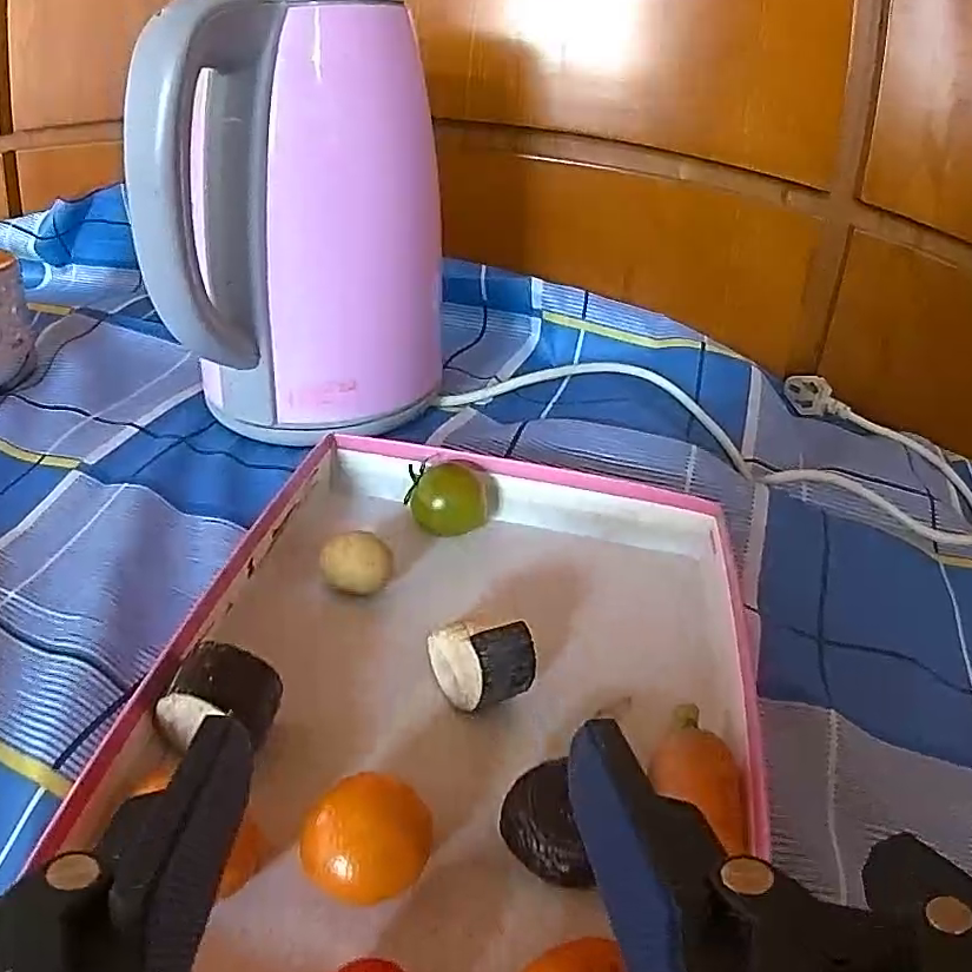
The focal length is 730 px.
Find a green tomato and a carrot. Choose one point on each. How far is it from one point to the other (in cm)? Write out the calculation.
Green tomato: pixel (449, 498), depth ≈ 31.0 cm
Carrot: pixel (702, 775), depth ≈ 19.1 cm
Offset across the image ≈ 11.0 cm
Depth offset = 31.0 - 19.1 = 11.9 cm
Total distance = √(offset across the image² + depth offset²) = √(11.0² + 11.9²) = 16.2 cm
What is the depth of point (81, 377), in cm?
45.1
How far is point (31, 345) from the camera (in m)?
0.463
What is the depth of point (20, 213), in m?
0.635
